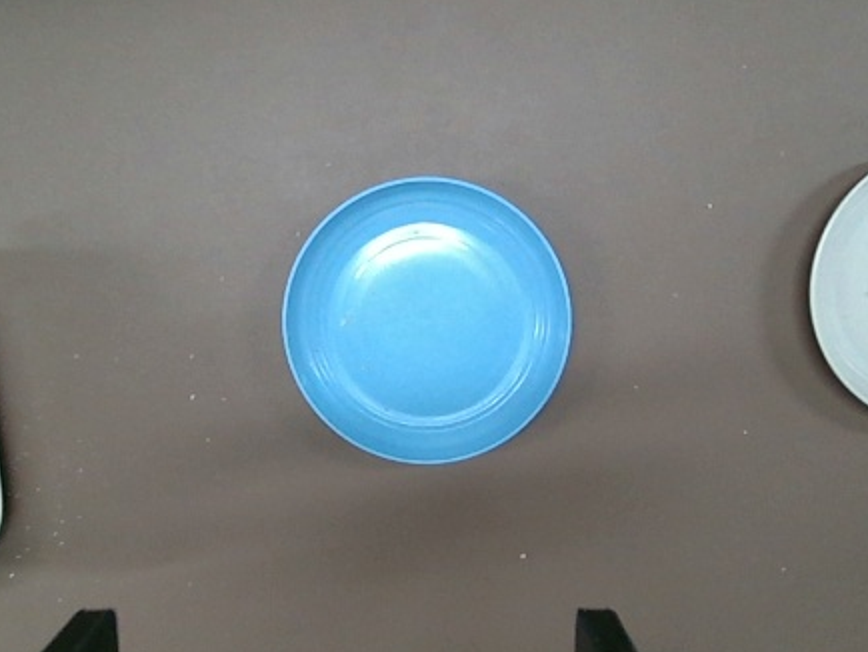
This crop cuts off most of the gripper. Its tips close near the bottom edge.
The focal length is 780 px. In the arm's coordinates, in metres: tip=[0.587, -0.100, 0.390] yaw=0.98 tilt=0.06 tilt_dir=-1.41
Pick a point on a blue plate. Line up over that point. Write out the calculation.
Blue plate: pixel (425, 315)
Where the gripper would land: (408, 349)
Error right in the image ≈ 0.013 m
Error up in the image ≈ 0.024 m
Image right, in the arm's axes = (cos(yaw), sin(yaw)) = (cos(0.98), sin(0.98)) = (0.557, 0.830)
Image up, in the arm's axes = (-sin(yaw), cos(yaw)) = (-0.830, 0.557)
Move = error right × image right + error up × image up = 0.013 × (0.557, 0.830) + 0.024 × (-0.830, 0.557) = (-0.013, 0.024) m
New position = tip + move = (0.587, -0.100) + (-0.013, 0.024) = (0.574, -0.076) m
Distance to move = √((-0.013)² + 0.024²) = 0.027 m
Already lined up (within 0.02 m)? 0.027 ≥ 0.02, so no
